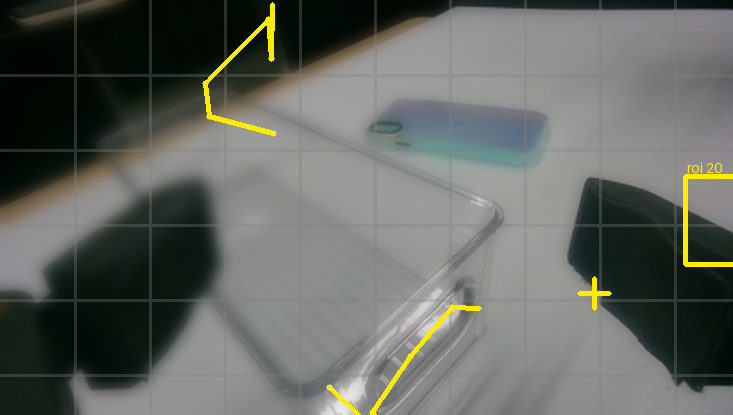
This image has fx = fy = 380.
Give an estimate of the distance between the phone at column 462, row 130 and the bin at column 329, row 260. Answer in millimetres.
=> 170 millimeters.
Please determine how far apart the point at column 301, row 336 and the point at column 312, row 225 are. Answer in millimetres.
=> 88 millimeters.
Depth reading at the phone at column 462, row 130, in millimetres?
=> 324 millimeters.
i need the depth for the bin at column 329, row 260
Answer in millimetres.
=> 236 millimeters.
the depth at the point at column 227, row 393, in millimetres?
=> 178 millimeters.
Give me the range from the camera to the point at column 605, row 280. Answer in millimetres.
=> 77 millimeters.
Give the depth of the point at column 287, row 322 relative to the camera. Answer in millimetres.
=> 204 millimeters.
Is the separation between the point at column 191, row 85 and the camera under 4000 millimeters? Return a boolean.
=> True
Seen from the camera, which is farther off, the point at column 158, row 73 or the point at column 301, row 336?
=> The point at column 158, row 73.
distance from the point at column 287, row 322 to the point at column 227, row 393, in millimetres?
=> 44 millimeters.
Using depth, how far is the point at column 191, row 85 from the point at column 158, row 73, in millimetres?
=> 132 millimeters.
